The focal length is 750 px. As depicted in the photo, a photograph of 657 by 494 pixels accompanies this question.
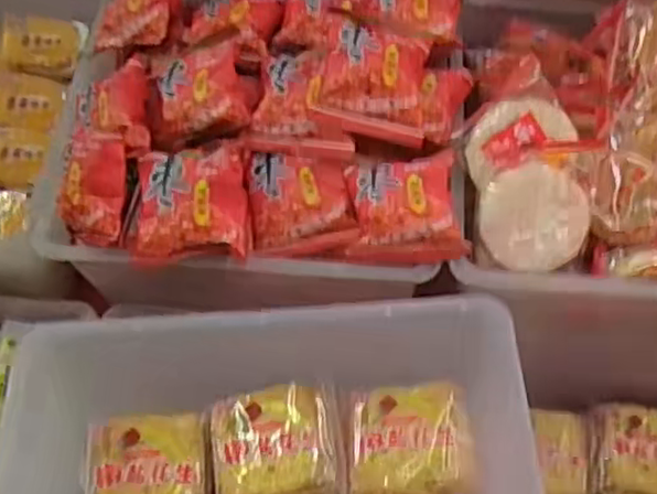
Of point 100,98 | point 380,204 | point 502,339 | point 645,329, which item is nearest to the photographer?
point 502,339

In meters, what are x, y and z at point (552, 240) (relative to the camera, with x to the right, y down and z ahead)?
(0.159, -0.004, 0.530)

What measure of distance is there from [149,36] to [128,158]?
0.119 m

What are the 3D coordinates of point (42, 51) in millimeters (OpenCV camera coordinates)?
(-263, -179, 704)

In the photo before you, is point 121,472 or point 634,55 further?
point 634,55

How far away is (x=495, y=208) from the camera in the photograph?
1.729ft

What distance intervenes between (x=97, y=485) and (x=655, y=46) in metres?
0.527

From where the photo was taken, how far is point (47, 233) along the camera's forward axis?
56.5cm

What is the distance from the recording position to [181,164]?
52.3cm

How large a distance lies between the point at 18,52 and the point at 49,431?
42.6 cm

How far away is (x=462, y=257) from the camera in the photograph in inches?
20.45

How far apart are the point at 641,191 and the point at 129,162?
36.8 cm

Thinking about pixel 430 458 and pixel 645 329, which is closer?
pixel 430 458

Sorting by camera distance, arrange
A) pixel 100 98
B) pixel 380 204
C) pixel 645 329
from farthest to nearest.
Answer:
pixel 645 329 → pixel 100 98 → pixel 380 204

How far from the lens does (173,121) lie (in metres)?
0.561

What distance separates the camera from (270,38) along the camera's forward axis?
616 mm

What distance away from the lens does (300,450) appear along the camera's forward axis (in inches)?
18.30

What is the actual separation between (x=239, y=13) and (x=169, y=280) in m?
0.220

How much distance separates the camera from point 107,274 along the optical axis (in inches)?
23.13

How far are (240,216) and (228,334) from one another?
0.097 metres

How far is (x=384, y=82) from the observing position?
0.546 m

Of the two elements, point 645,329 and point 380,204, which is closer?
point 380,204

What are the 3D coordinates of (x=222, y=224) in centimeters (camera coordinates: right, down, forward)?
(-7.3, -1.5, 51.6)
